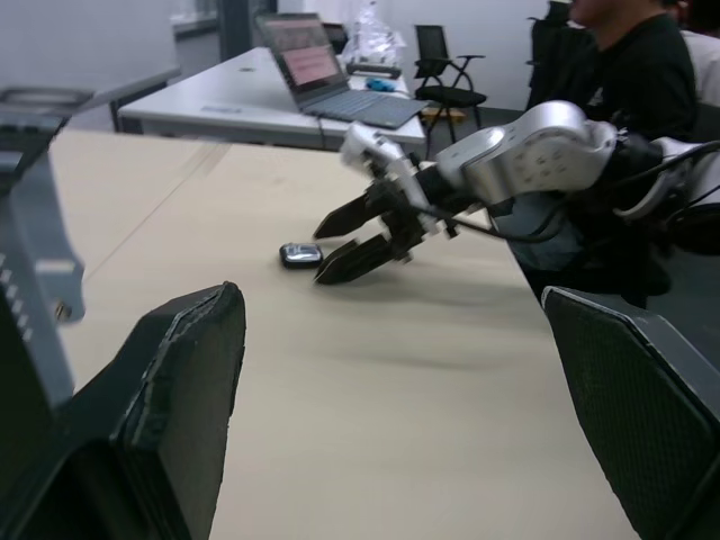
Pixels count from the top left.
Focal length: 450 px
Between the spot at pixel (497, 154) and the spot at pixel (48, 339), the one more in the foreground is the spot at pixel (48, 339).
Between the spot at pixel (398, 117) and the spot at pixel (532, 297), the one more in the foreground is the spot at pixel (532, 297).
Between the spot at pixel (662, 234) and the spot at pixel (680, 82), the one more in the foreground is the spot at pixel (662, 234).
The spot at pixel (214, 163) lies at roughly 63.2 centimetres from the camera.
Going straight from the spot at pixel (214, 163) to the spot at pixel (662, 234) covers 54.6 centimetres.
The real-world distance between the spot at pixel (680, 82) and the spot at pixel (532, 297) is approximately 86.7 centimetres.
